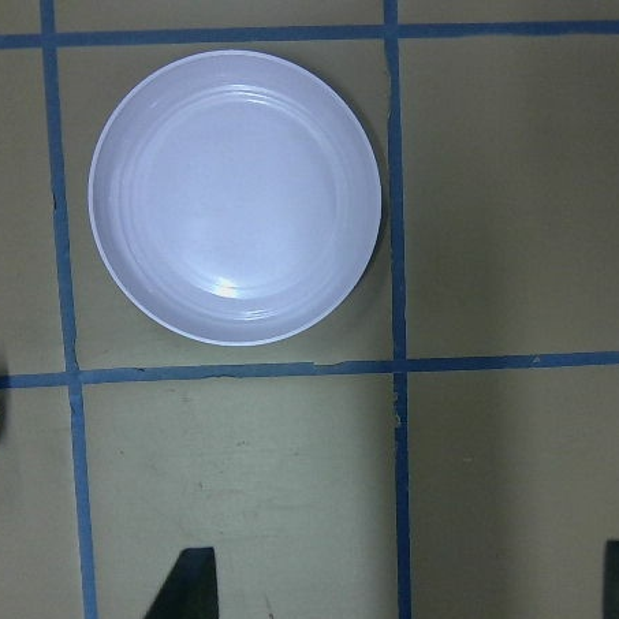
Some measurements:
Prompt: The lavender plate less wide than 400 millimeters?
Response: yes

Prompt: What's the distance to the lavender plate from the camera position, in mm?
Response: 453 millimeters

